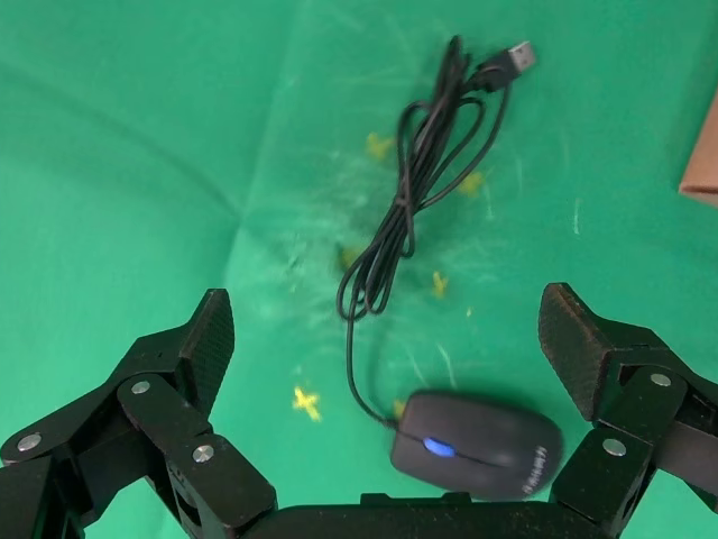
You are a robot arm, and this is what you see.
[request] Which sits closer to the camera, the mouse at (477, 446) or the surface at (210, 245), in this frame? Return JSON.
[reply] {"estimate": "surface at (210, 245)"}
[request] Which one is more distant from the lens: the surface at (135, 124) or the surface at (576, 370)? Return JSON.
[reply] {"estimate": "surface at (135, 124)"}
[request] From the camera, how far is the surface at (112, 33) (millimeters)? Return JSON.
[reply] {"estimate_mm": 227}
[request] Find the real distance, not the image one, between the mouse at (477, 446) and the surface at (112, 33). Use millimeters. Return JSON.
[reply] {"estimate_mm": 297}
